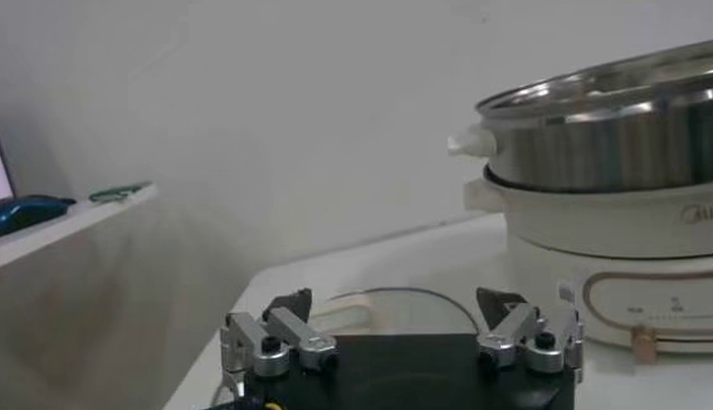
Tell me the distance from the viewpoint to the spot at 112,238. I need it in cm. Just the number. 83.4
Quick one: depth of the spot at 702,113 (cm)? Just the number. 25.5
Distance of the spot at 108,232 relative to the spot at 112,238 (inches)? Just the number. 0.6
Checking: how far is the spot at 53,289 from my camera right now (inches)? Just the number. 34.6
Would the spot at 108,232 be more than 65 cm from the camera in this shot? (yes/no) yes
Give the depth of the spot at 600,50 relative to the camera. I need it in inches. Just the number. 25.6
